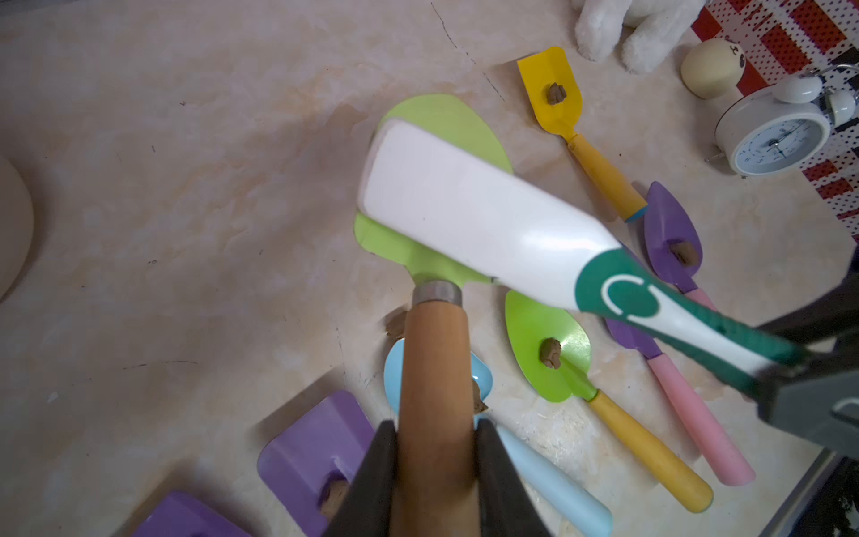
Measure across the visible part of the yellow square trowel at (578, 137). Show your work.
True size: about 19.6 cm
Opposite edges: (533, 55), (622, 218)
Size in the image = sqrt((622 - 533)^2 + (218 - 55)^2) = 186 px
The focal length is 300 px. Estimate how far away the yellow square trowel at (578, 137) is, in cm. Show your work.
Depth = focal length * true size / size in the image = 300 * 19.6 / 186 = 31.6 cm
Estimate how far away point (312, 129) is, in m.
0.290
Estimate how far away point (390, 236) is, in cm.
11.8
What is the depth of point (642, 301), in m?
0.100
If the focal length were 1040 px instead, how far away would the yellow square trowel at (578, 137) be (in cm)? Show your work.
Depth = focal length * true size / size in the image = 1040 * 19.6 / 186 = 109.6 cm
